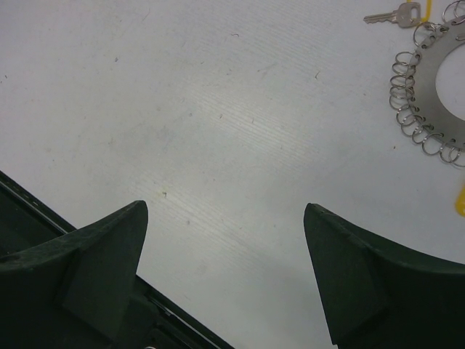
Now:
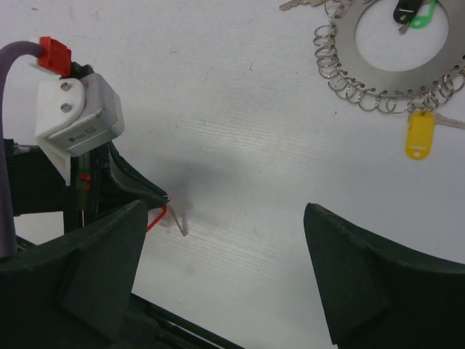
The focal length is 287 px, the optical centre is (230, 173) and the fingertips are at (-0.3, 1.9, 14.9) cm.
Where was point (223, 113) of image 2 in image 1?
[275, 116]
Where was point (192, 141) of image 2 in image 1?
[234, 136]
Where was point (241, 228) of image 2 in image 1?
[263, 237]
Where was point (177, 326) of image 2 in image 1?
[175, 315]
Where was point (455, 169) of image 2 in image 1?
out of view
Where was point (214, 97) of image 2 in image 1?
[270, 96]
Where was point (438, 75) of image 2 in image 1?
out of view
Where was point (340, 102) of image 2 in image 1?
[402, 138]
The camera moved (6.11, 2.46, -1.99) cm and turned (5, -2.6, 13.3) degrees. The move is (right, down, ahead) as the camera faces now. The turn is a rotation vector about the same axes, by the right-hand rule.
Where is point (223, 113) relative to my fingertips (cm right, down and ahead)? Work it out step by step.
Same point in image 1: (275, 116)
Lens distortion: small
Corrected for the turn = (275, 116) rotated by (-5, 2.6, -13.3) degrees = (276, 131)
Parallax in x = 276 - 223 = 53 px
Pixels from centre = 276 - 230 = 46 px
Depth = (focal length * move right - pixels from centre * move ahead) / parallax = (287 * 6.11 - 46 * (-1.99)) / 53 = (1753.57 - (-91.54)) / 53 = 1845.11 / 53 = 34.8 cm
Right of the camera = (x - centre x) * depth / focal length = (223 - 230) * 34.8 / 287 = -0.8 cm
Down from the camera = (y - centre y) * depth / focal length = (113 - 173) * 34.8 / 287 = -7.3 cm
Offset = (right, down, depth) - fingertips = (-0.8, -7.3, 34.8) - (-0.3, 1.9, 14.9) = (-0.5, -9.2, 19.9) cm
Between the fingers? no
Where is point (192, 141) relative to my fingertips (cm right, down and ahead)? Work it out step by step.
Same point in image 1: (234, 136)
Lens distortion: small
Corrected for the turn = (234, 136) rotated by (-5, 2.6, -13.3) degrees = (241, 160)
Parallax in x = 241 - 192 = 49 px
Pixels from centre = 241 - 230 = 11 px
Depth = (focal length * move right - pixels from centre * move ahead) / parallax = (287 * 6.11 - 11 * (-1.99)) / 49 = (1753.57 - (-21.89)) / 49 = 1775.46 / 49 = 36.2 cm
Right of the camera = (x - centre x) * depth / focal length = (192 - 230) * 36.2 / 287 = -4.8 cm
Down from the camera = (y - centre y) * depth / focal length = (141 - 173) * 36.2 / 287 = -4.0 cm
Offset = (right, down, depth) - fingertips = (-4.8, -4.0, 36.2) - (-0.3, 1.9, 14.9) = (-4.5, -5.9, 21.3) cm
Between the fingers? no
